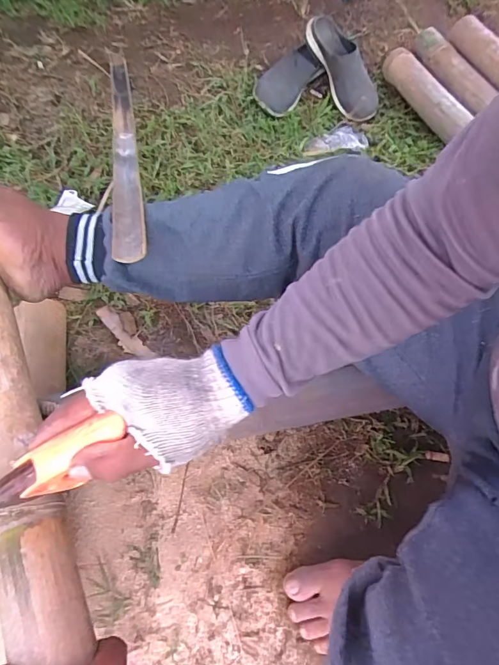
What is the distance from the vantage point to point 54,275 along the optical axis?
1.673 ft

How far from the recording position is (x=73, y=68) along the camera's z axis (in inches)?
39.31

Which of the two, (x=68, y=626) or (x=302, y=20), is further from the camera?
(x=302, y=20)

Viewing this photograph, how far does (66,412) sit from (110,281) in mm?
239

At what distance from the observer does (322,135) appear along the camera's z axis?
0.957 m

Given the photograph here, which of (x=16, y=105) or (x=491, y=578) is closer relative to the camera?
(x=491, y=578)

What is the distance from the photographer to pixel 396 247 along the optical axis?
29.0 cm

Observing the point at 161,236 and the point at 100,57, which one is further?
the point at 100,57

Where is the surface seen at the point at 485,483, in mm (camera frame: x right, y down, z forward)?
(171, 110, 299)

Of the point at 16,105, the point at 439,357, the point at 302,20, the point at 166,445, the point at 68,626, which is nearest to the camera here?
the point at 166,445

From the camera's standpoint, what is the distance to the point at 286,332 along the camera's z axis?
0.974ft

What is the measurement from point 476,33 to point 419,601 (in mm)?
1241

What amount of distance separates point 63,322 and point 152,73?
726 millimetres

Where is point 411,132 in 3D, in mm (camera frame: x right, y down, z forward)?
(391, -483, 992)

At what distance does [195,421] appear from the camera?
288 mm

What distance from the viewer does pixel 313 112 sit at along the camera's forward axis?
0.994 meters

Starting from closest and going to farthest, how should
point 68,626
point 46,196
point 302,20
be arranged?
point 68,626
point 46,196
point 302,20

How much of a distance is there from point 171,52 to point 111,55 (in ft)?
0.488

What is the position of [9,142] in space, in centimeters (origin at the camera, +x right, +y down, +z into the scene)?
(-52.5, -41.5, 90.0)

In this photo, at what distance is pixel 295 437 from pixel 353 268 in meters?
0.345

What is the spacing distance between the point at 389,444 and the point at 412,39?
1137 millimetres

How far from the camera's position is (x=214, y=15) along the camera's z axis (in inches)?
44.37

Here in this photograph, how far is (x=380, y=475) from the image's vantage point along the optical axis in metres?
0.556
